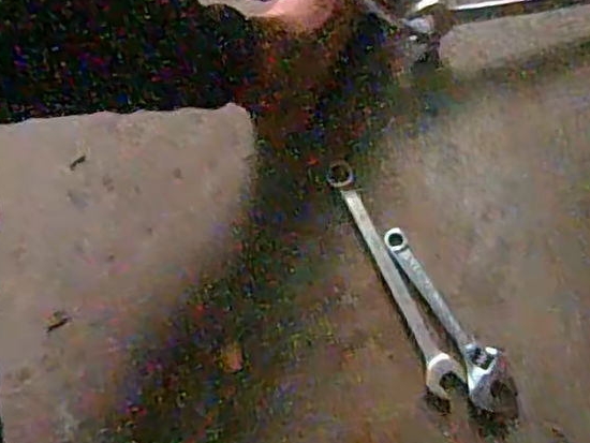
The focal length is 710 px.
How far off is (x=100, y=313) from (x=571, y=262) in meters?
0.37

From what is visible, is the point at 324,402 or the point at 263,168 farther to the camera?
the point at 263,168

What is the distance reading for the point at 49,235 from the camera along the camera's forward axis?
1.924 ft

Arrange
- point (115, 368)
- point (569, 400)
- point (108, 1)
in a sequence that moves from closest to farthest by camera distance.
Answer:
point (108, 1), point (569, 400), point (115, 368)

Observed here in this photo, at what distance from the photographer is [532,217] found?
57.3cm

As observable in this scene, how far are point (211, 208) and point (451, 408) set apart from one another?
24.7cm

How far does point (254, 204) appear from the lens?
59.2 centimetres

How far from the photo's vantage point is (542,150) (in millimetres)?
590

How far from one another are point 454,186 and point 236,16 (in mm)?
224

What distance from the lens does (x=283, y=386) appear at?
542mm

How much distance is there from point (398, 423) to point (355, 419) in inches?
1.22

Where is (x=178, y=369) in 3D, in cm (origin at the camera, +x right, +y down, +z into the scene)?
(-8.8, 11.2, 55.2)

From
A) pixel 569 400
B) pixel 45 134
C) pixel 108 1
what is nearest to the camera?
pixel 108 1

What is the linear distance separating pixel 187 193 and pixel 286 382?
17.7cm

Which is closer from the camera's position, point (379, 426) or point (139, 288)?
point (379, 426)

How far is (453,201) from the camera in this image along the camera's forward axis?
579 millimetres

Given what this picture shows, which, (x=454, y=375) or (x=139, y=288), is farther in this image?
(x=139, y=288)

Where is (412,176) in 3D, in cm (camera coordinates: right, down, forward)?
(9.7, -3.7, 58.3)

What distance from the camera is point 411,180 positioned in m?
0.58

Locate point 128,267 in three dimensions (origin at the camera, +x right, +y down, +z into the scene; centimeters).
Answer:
(-13.3, 3.7, 58.3)

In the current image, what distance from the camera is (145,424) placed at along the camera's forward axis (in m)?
0.53

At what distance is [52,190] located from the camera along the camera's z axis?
597 mm

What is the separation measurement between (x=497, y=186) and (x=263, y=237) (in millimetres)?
199
